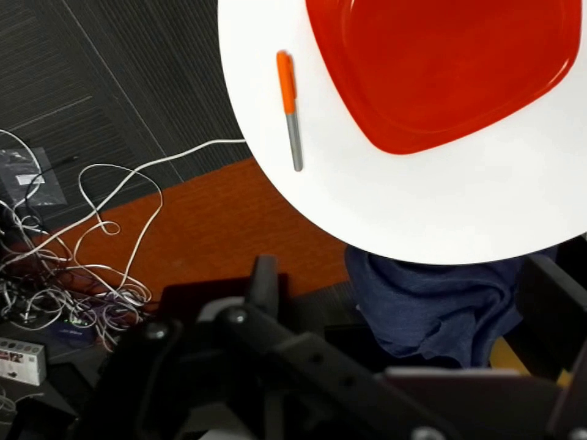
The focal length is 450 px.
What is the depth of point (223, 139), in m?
1.276
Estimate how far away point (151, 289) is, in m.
1.623
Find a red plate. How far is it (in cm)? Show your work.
Location: (440, 65)
Opposite edges: (331, 77), (563, 77)
Size in the image = 563 - 331 = 232 px
True size ≈ 25.7 cm
Distance = focal length · true size / size in the image = 450 · 25.7 / 232 = 49.8 cm
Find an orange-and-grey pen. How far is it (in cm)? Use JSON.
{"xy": [282, 57], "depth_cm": 47.1}
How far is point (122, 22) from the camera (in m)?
1.085
